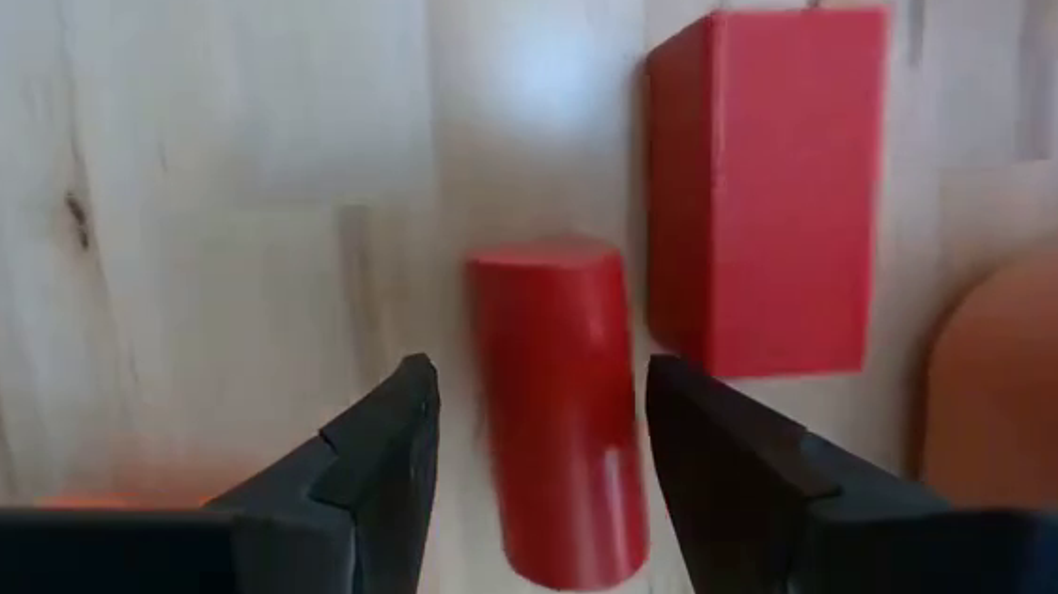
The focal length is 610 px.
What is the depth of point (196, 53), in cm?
12.1
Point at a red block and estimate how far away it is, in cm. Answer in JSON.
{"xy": [763, 117], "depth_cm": 10.0}
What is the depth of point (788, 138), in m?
0.101
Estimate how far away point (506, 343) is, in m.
0.108
